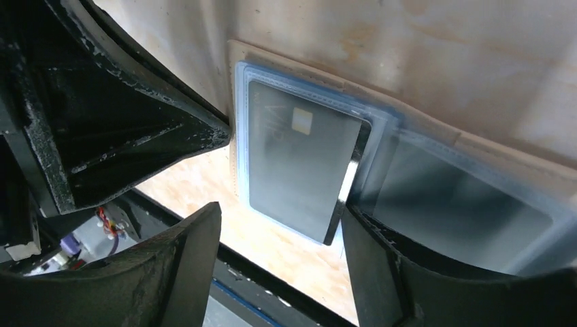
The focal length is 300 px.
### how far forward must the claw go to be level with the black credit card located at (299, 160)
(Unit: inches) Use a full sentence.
In the gripper's forward direction, the gap from the tips to the black credit card located at (299, 160) measures 0.7 inches.

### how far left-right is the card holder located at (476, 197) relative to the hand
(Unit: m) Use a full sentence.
Seen from the wrist camera, the card holder located at (476, 197) is offset from the fingertips by 0.075 meters right.

